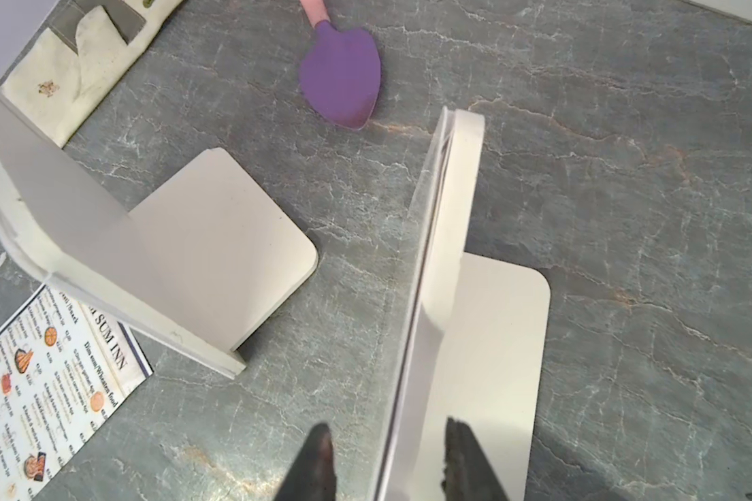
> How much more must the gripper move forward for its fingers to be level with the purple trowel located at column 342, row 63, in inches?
approximately 13.0 inches
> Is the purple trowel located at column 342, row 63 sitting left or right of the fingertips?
left
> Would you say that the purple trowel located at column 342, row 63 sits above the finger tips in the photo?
yes
